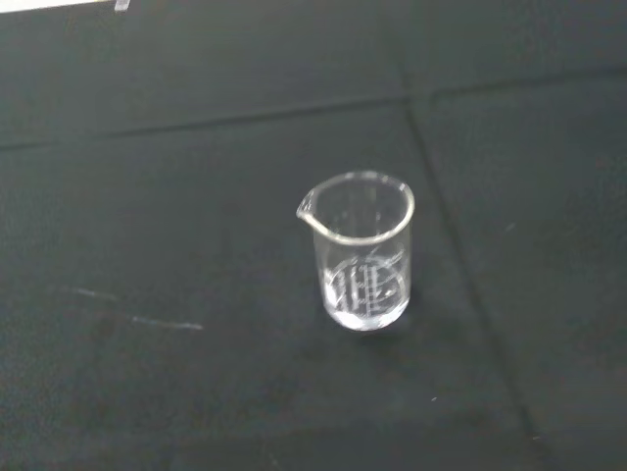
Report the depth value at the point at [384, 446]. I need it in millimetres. 371 millimeters.
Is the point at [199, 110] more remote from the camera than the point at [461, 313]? Yep.
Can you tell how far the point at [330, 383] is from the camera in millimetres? 404 millimeters.
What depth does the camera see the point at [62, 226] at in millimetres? 540 millimeters.
